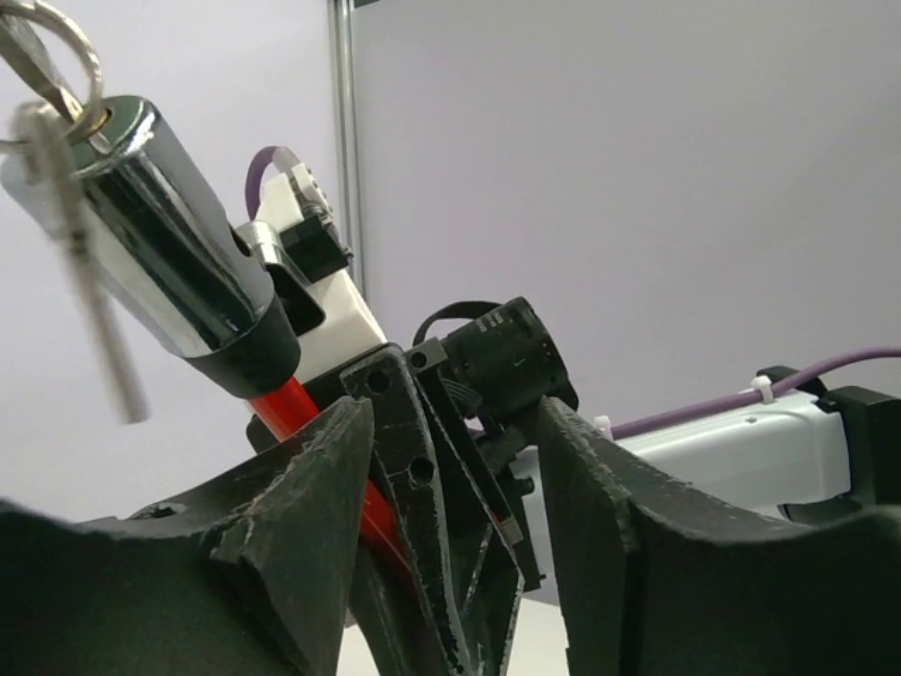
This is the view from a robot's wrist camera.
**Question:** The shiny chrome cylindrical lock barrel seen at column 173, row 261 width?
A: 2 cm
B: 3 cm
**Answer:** B

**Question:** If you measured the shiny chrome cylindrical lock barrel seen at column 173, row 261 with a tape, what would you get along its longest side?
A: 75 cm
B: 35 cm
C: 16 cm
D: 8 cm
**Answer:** D

